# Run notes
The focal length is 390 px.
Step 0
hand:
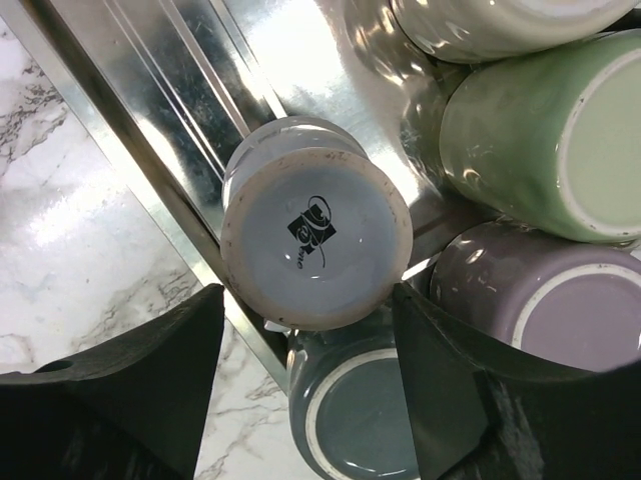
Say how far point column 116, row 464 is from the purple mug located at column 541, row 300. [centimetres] 16.0 centimetres
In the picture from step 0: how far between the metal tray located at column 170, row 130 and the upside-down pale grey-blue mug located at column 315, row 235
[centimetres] 11.8 centimetres
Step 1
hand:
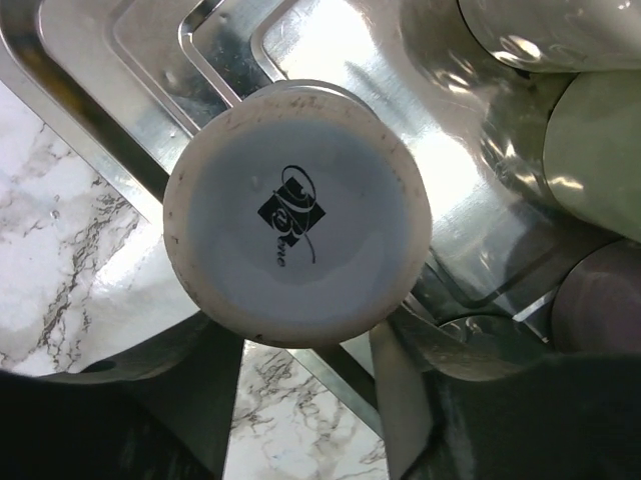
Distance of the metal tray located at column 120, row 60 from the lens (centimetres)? 16.8 centimetres
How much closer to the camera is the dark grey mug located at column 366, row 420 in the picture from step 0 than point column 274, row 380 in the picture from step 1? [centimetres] 5.7 centimetres
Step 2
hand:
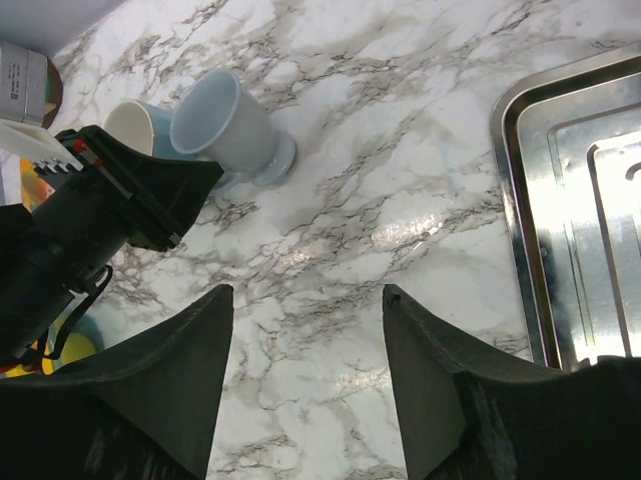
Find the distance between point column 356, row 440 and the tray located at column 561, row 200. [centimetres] 29.7 centimetres
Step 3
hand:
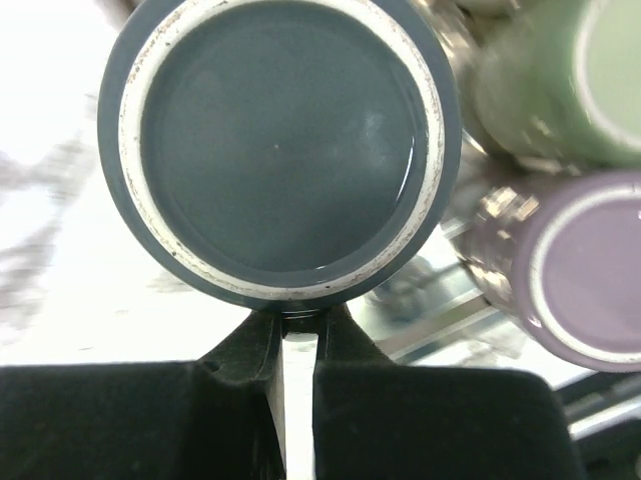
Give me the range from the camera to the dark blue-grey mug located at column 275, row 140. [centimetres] 9.7 centimetres
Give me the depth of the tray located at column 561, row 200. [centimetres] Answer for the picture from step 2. 30.9 centimetres
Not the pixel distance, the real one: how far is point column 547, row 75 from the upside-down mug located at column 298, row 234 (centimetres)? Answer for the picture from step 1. 15.8 centimetres
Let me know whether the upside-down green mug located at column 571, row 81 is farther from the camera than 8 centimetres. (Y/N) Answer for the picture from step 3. Y
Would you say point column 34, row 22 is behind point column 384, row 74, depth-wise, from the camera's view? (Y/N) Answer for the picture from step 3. Y
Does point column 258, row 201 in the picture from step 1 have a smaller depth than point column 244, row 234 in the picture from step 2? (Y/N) Y
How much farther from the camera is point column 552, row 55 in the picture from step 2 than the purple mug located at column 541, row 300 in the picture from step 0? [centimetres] 14.7 centimetres
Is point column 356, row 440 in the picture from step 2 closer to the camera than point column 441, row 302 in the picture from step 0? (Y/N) N
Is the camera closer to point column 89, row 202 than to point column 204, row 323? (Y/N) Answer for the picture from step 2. N
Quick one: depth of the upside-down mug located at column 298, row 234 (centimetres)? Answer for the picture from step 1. 9.1 centimetres
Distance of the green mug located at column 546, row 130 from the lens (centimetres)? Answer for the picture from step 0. 14.3 centimetres
